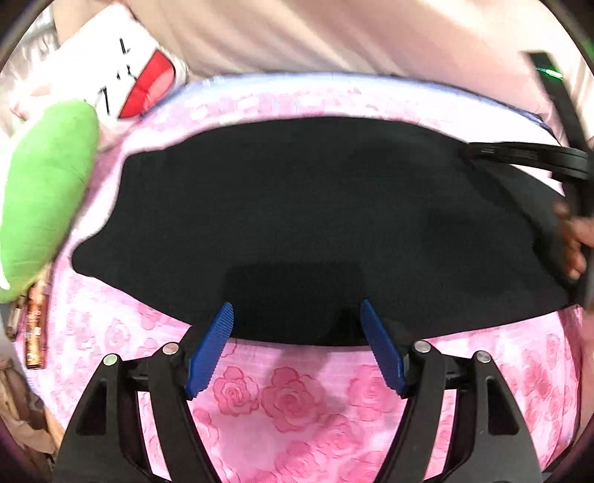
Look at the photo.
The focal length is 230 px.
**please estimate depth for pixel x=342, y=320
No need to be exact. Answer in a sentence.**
That's 134 millimeters.

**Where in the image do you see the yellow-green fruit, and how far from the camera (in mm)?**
This photo doesn't show any yellow-green fruit.

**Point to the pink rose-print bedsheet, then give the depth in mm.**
x=293, y=401, 112 millimeters

